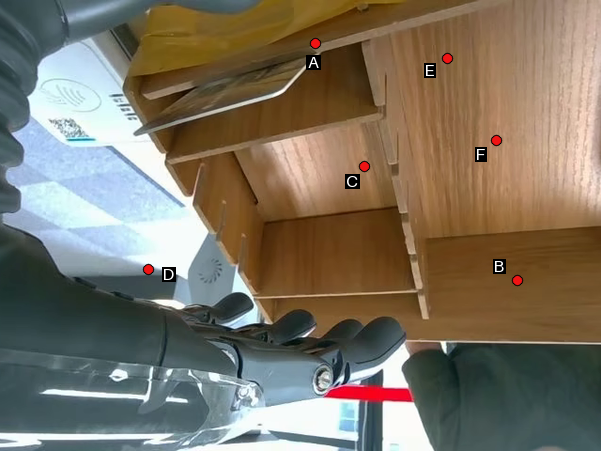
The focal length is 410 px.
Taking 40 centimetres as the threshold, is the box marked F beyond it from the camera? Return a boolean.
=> false
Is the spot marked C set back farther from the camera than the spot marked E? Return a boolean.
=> true
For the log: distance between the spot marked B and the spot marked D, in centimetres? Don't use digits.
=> three hundred twenty-nine centimetres
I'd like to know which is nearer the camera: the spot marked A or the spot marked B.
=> the spot marked A
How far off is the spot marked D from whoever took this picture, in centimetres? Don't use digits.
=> three hundred twenty centimetres
